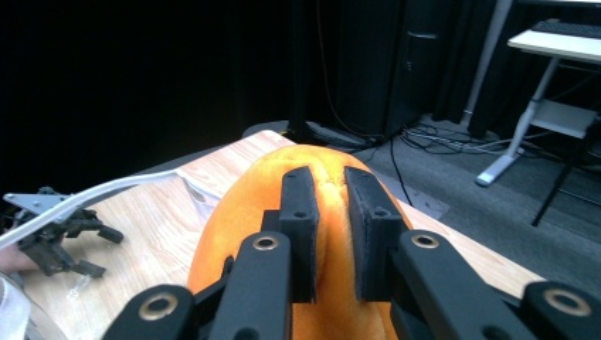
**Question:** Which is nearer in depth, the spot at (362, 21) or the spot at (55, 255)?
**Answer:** spot at (55, 255)

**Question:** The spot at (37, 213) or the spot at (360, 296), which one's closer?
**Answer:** spot at (360, 296)

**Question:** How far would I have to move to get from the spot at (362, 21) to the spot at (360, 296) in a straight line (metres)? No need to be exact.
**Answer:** 1.7

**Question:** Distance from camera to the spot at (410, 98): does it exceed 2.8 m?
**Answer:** No.

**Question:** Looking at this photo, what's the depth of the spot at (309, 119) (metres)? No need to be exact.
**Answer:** 2.0

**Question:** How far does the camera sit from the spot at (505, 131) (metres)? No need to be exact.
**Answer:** 2.0

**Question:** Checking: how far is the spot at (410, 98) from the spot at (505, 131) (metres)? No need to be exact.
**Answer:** 0.7

